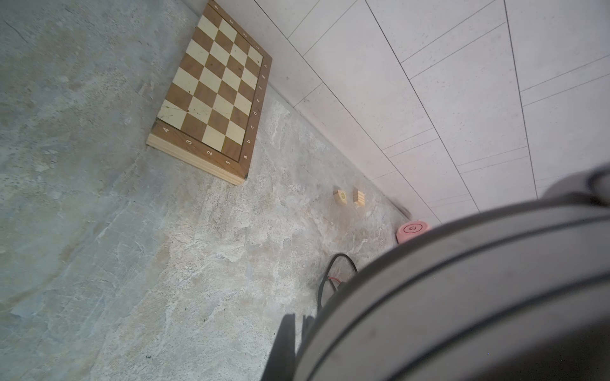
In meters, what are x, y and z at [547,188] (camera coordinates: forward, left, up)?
(0.563, -0.668, 0.037)

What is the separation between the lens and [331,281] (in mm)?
423

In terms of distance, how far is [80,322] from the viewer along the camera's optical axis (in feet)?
0.617

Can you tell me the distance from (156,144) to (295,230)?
0.792 feet

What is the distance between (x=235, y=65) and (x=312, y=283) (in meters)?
0.362

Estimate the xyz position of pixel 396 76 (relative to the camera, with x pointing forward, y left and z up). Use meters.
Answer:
(0.393, -0.188, 0.217)

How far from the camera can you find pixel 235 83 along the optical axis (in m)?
0.321

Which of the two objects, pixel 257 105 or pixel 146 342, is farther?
pixel 257 105

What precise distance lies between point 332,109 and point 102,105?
1.288 ft

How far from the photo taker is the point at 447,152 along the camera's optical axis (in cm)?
52.6

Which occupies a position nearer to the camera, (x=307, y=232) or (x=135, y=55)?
(x=135, y=55)

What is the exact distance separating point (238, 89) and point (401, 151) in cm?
42.8

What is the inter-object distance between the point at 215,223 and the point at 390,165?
0.504 metres

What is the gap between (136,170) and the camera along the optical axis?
239 millimetres

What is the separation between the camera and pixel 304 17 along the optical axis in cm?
33.8

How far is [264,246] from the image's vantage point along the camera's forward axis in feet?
1.099

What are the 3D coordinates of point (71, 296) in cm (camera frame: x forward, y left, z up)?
(18.7, 19.7, -7.7)

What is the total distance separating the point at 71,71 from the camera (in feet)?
0.718

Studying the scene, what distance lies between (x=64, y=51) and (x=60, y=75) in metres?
0.027

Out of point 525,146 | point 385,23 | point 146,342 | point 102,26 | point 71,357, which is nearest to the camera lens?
point 71,357

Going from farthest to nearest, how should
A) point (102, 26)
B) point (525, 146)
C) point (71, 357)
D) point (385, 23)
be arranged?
point (525, 146) > point (385, 23) > point (102, 26) > point (71, 357)

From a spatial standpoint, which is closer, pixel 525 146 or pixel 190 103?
pixel 190 103

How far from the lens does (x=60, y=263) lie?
187 mm
